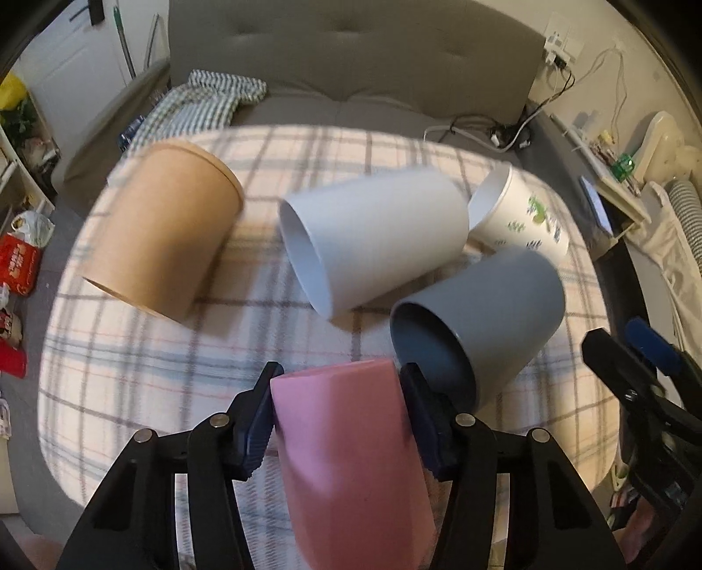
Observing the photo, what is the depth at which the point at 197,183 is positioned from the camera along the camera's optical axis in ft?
0.396

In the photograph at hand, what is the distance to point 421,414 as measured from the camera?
0.084 m

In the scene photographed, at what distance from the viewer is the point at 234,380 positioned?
0.150 meters

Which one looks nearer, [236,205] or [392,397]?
[392,397]

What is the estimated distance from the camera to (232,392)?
0.147m

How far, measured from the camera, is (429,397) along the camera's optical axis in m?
0.088

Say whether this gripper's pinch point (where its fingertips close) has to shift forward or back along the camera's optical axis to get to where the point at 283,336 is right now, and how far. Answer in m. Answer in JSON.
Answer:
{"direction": "forward", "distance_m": 0.033}

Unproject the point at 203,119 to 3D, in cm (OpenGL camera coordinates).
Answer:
(-32.7, 43.3, -48.0)

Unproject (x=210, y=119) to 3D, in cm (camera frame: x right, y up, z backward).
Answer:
(-31.0, 43.2, -48.6)

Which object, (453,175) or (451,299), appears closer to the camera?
(451,299)

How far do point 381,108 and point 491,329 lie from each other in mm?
773

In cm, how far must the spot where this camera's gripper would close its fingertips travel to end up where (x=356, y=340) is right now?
4.0

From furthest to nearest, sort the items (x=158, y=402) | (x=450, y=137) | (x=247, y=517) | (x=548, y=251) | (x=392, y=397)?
(x=450, y=137) > (x=548, y=251) > (x=158, y=402) > (x=247, y=517) > (x=392, y=397)

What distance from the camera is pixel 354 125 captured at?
57.8 cm

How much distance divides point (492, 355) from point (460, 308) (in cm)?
2.5

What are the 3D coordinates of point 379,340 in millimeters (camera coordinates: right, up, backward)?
(25, -26, -169)

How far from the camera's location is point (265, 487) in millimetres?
126

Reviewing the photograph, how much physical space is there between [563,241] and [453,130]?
65.5cm

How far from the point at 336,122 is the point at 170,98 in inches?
18.90

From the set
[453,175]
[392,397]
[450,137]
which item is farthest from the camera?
[450,137]

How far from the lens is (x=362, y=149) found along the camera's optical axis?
24.3 cm

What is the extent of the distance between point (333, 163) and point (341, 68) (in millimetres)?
625

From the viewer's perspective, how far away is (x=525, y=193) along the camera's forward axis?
0.501 ft

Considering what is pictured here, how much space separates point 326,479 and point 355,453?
0.047 feet

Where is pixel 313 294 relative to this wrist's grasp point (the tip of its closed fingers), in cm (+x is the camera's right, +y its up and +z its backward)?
(-1.7, 3.8, -4.2)

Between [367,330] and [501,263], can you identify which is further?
[367,330]

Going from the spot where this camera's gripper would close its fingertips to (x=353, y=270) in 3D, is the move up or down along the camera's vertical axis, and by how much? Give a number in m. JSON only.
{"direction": "up", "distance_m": 0.048}
